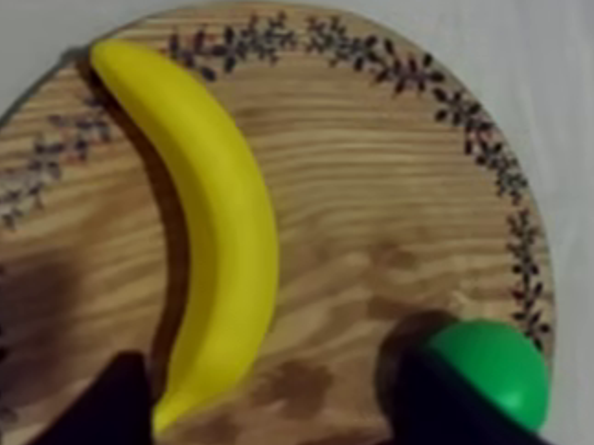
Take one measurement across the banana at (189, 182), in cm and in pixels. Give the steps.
Physical size: about 13.2 cm
Endpoints: (169, 61), (226, 391)
Size in the image = sqrt((226 - 169)^2 + (391 - 61)^2) = 335 px
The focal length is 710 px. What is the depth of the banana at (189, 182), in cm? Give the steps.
Depth = focal length * physical size / size in the image = 710 * 13.2 / 335 = 28.0 cm
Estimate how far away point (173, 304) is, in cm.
30.0
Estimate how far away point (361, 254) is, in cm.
34.0
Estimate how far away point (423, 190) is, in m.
0.353
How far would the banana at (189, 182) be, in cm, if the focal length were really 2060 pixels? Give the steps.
Depth = focal length * physical size / size in the image = 2060 * 13.2 / 335 = 81.2 cm
